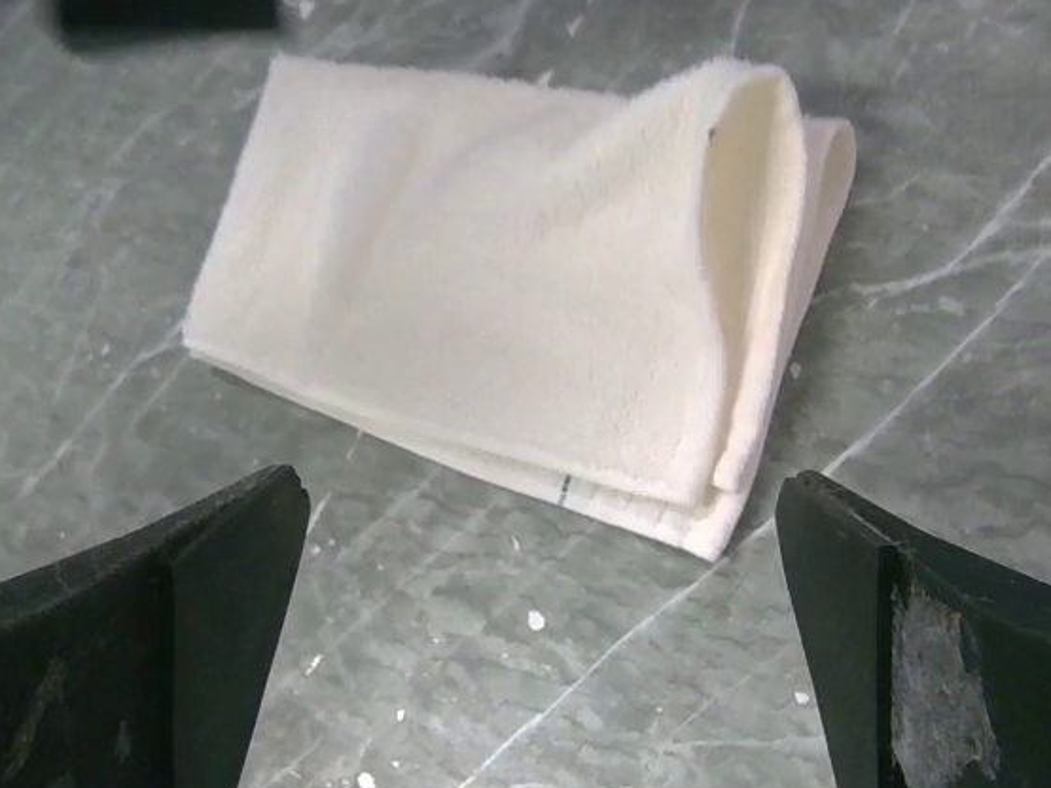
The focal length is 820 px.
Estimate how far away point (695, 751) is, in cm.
26.9
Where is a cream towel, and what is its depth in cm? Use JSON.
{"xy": [514, 262], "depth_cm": 33.5}
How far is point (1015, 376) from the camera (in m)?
0.258
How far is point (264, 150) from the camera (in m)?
0.407
